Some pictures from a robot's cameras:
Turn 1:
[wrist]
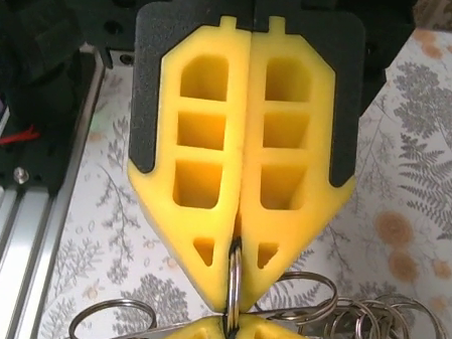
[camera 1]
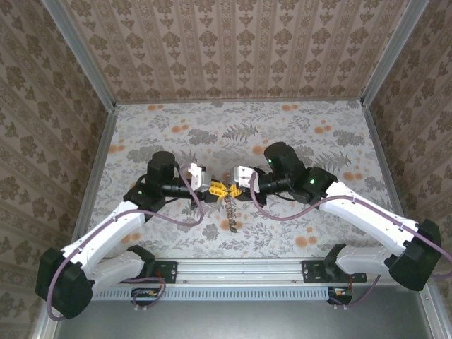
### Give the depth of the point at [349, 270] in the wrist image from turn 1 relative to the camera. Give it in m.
0.362

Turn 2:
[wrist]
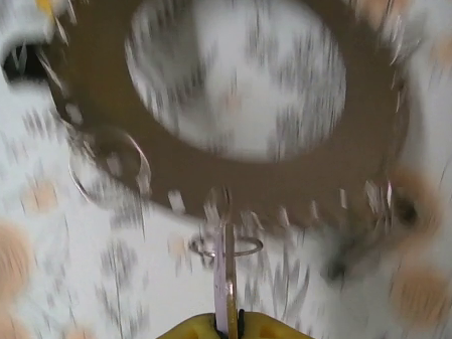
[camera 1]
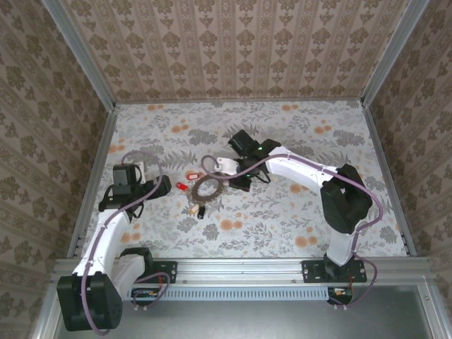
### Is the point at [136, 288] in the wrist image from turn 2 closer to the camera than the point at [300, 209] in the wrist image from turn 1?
No.

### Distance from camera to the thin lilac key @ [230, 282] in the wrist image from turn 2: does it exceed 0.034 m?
Yes.

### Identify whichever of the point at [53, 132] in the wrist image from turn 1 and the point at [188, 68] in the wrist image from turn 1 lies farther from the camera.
point at [53, 132] in the wrist image from turn 1

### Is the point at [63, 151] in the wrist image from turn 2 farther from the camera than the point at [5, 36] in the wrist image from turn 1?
No.

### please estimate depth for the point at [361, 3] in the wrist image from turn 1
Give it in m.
0.117

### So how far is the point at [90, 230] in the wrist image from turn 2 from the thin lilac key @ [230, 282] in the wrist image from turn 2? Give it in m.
0.121

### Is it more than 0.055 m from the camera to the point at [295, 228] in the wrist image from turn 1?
Yes.

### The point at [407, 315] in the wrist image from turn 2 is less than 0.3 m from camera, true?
Yes.

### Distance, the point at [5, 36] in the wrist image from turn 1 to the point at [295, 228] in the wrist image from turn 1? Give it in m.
0.306

